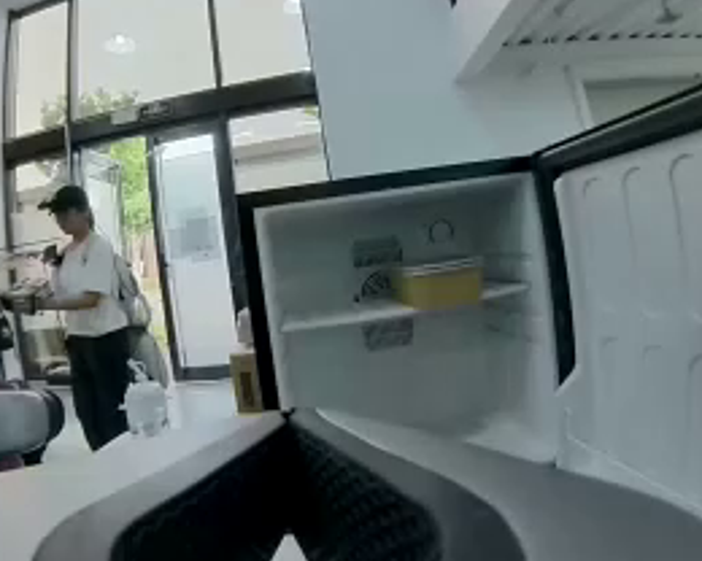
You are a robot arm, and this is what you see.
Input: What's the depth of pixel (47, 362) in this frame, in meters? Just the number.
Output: 3.253
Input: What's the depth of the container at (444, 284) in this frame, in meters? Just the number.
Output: 0.543
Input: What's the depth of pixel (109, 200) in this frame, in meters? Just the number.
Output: 3.282
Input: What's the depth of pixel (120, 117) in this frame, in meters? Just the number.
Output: 3.112
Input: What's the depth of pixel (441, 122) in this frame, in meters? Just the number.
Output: 3.019
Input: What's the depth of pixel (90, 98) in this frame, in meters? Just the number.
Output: 3.095
